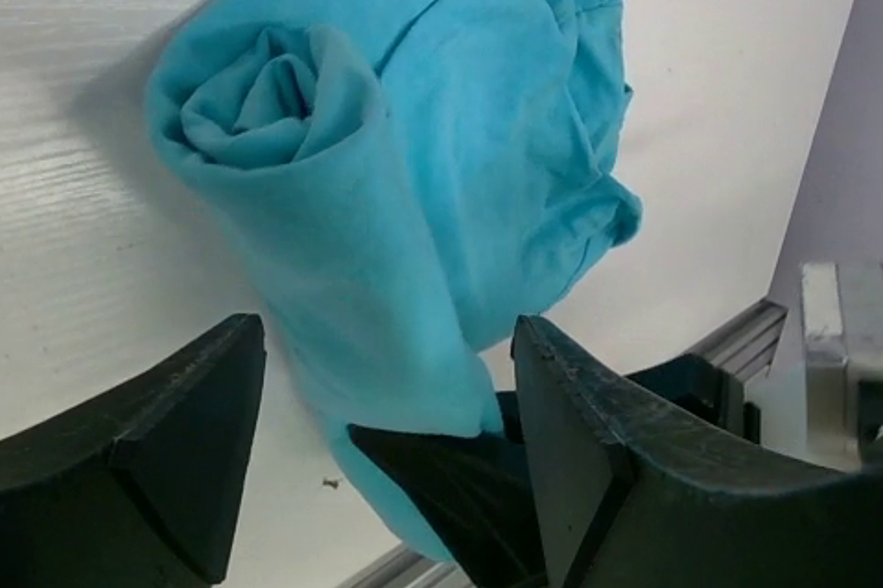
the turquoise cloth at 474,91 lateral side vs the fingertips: Right.
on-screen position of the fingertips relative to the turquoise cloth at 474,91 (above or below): Below.
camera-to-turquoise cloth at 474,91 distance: 279 mm.
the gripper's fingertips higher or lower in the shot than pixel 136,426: Higher.
